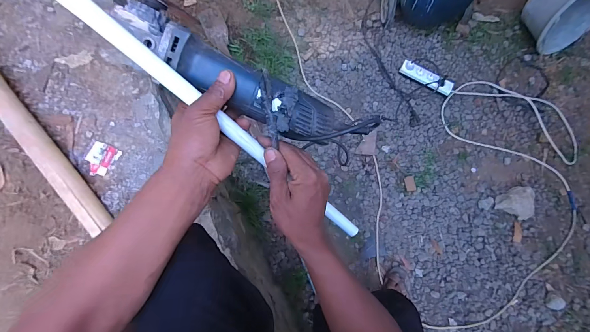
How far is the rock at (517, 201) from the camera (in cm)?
124.2
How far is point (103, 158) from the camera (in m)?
0.74
